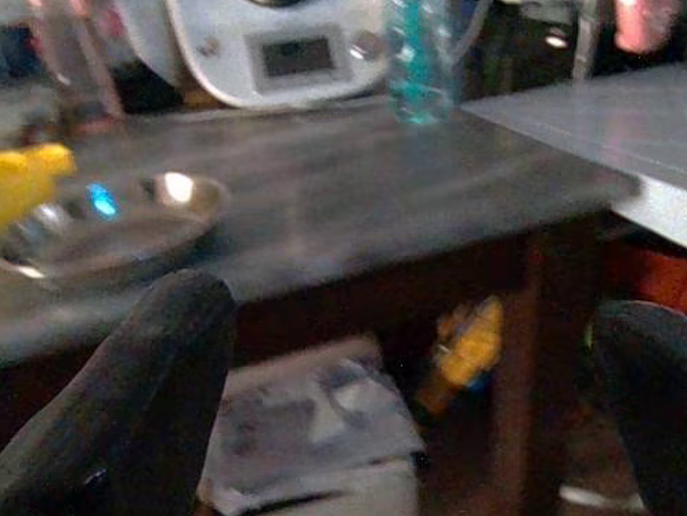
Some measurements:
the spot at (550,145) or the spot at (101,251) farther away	the spot at (550,145)
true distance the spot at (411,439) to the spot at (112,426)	80.3 centimeters
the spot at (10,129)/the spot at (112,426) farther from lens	the spot at (10,129)
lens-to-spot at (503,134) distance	54.3 centimeters
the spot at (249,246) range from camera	39.0 centimeters
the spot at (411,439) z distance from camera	81.6 centimeters
